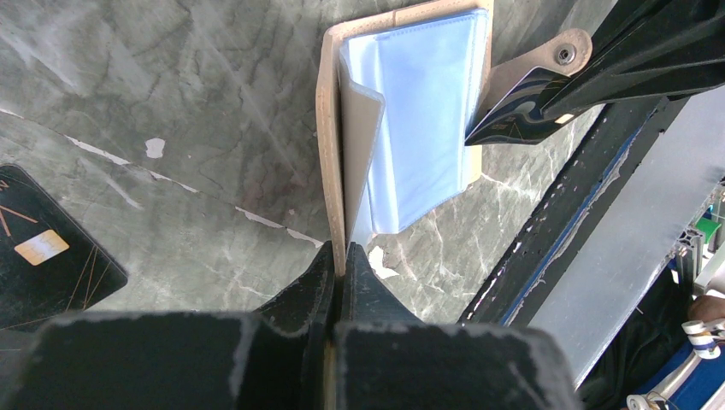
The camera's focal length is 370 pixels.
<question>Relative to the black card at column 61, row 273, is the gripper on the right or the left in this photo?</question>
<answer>right</answer>
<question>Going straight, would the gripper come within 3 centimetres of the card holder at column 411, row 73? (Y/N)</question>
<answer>N</answer>
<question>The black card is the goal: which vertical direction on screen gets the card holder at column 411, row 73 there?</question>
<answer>down</answer>
